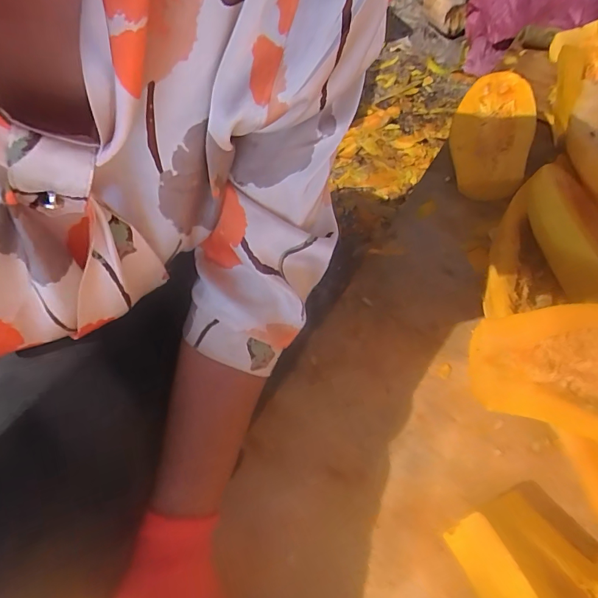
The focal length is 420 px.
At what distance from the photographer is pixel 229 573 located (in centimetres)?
32.6

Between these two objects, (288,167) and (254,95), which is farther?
(288,167)

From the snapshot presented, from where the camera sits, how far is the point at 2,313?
0.773 ft

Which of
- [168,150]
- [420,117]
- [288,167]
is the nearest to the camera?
[168,150]

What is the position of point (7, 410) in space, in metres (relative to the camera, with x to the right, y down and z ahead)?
(-0.173, 0.066, 0.251)

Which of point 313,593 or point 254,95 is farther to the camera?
point 313,593

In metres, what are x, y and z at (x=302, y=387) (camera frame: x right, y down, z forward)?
(0.004, 0.086, 0.409)

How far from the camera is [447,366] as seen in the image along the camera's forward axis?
0.425m

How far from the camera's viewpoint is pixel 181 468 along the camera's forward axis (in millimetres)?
278

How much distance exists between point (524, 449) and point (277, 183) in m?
0.319

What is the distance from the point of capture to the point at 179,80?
19.8 cm

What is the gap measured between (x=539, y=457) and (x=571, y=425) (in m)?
0.108

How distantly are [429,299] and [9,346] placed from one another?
0.390 m

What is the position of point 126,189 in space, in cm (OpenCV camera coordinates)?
(-9.7, -6.2, 23.8)

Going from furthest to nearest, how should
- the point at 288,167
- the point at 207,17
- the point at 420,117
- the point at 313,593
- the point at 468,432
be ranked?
the point at 420,117 → the point at 468,432 → the point at 313,593 → the point at 288,167 → the point at 207,17

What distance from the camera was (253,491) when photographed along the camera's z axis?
36.0 cm

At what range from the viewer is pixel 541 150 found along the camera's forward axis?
59.7 centimetres

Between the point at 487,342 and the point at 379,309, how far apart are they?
0.163 m

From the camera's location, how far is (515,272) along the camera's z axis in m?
0.403

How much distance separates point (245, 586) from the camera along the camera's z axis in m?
0.324

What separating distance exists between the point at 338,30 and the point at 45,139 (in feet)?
0.435

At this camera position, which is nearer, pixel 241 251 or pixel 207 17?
pixel 207 17

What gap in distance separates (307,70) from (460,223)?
1.343 feet
